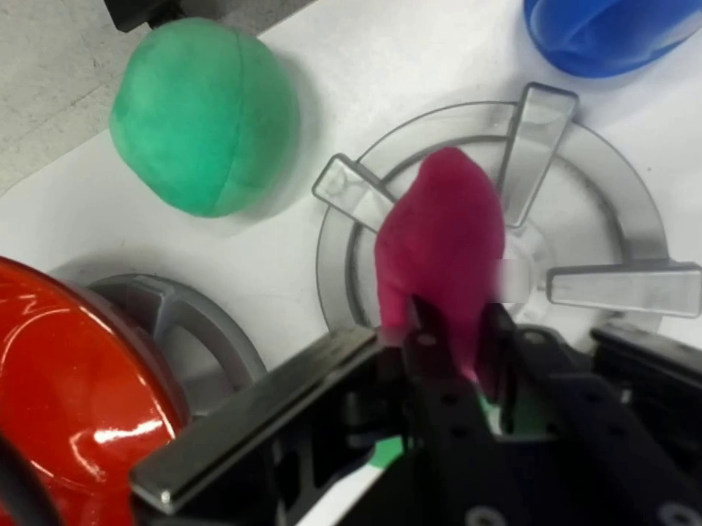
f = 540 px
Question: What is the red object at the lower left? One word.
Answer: Bowl

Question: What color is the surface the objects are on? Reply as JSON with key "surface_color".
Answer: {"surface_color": "white"}

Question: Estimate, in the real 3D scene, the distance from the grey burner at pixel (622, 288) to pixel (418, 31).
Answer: around 5 inches

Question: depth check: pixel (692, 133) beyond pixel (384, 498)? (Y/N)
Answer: Y

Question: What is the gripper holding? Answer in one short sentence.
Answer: The gripper is holding a soft, dark pink object.

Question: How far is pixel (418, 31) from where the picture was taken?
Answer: around 8 inches

